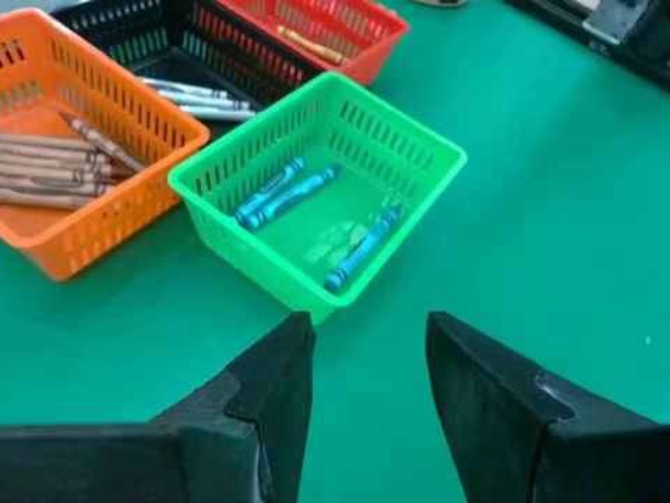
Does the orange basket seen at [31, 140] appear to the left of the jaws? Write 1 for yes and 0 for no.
1
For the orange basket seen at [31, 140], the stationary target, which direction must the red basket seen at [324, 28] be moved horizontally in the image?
Left.
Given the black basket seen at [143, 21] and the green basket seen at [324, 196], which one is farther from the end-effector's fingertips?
The black basket.
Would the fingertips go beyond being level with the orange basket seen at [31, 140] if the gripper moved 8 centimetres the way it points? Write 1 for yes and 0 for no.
0
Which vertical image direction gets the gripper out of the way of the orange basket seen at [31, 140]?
Down.
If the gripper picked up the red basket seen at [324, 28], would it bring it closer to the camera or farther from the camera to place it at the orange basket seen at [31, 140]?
Closer.
